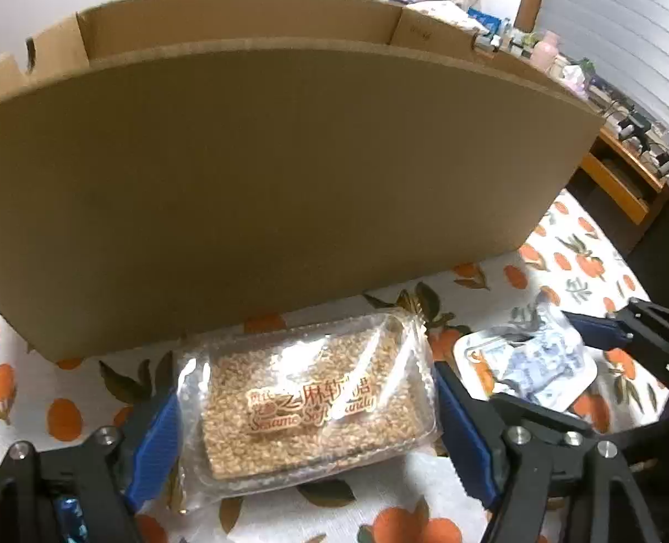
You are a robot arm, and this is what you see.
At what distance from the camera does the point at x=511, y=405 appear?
0.132 m

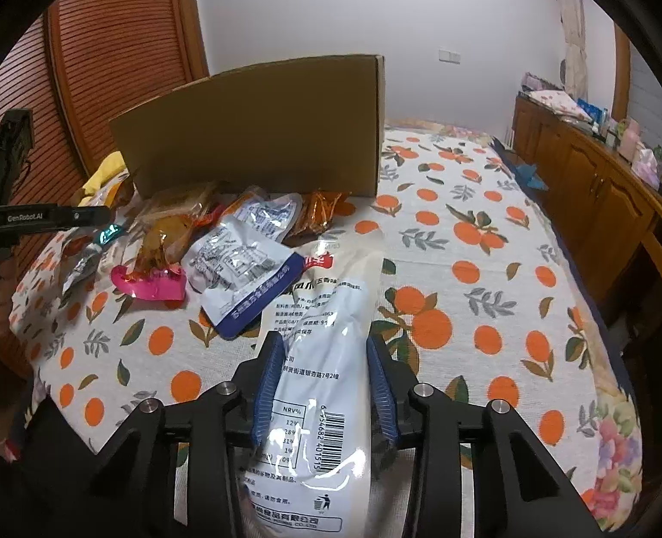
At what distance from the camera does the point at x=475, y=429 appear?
0.061 m

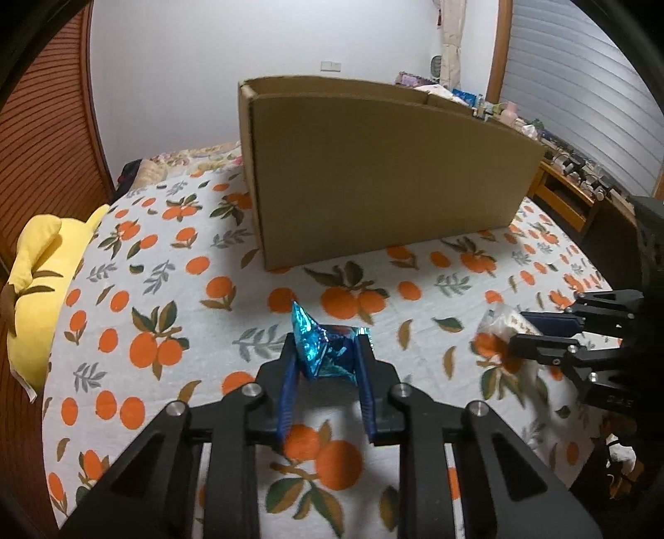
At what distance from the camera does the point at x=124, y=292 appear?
0.160 m

